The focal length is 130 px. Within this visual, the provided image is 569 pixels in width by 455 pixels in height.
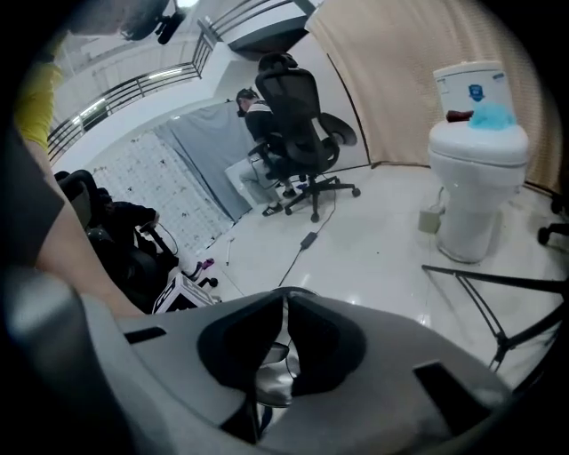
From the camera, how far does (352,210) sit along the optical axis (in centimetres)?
85.7

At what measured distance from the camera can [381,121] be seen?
0.858 meters

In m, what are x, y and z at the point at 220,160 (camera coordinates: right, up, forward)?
(-0.885, 0.877, 1.607)

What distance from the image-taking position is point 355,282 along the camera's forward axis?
48.8 centimetres

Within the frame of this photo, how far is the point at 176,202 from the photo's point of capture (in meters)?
1.362

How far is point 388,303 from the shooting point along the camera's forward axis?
36.1cm

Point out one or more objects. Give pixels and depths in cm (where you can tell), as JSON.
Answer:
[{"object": "steel bin", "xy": [272, 381]}, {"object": "black office chair", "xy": [301, 134], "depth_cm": 71.0}]

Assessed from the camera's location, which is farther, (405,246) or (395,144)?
(395,144)

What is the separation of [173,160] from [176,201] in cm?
50.9

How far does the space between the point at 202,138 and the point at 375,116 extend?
198.7 centimetres

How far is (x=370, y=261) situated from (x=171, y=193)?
1.992 m

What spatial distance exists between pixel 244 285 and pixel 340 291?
0.554 meters

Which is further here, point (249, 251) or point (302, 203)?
point (302, 203)

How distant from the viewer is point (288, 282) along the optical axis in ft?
2.124

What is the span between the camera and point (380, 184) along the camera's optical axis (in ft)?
3.023

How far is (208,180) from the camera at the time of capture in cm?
154.9

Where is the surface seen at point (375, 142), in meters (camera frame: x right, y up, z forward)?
(0.869, 0.804, 1.043)

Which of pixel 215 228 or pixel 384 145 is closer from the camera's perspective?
pixel 384 145
